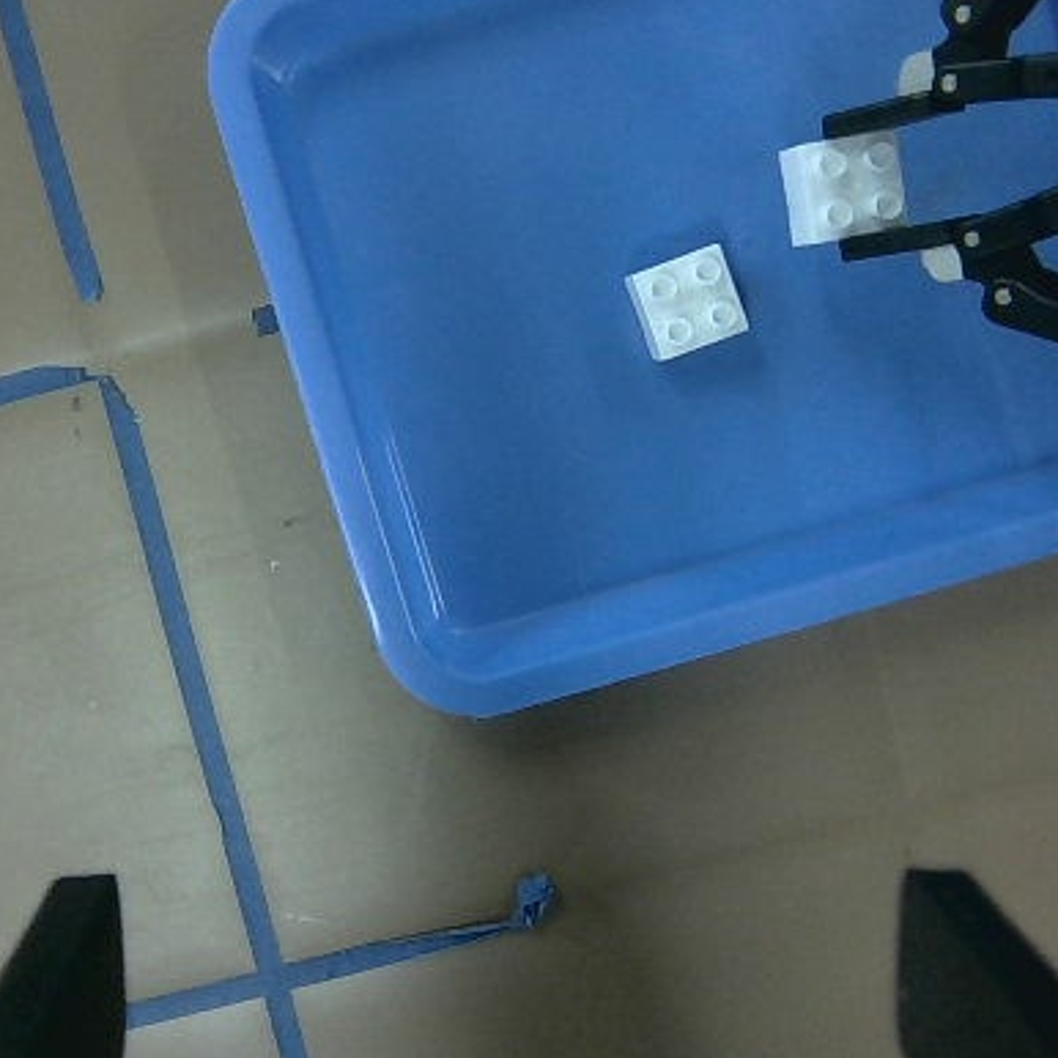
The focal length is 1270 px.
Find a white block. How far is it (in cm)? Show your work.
Position in the image: (689, 300)
Opposite edges: (640, 320), (733, 286)
Span in pixels = √((733 - 640)² + (320 - 286)²) = 99 px
Real span ≈ 3.4 cm
Depth = focal length × real span / span in pixels = 1270 × 3.4 / 99 = 43.6 cm
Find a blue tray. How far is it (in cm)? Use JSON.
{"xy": [494, 108], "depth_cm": 45.8}
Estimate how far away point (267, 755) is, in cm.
47.3
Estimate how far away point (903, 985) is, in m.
0.144
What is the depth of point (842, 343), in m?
0.461
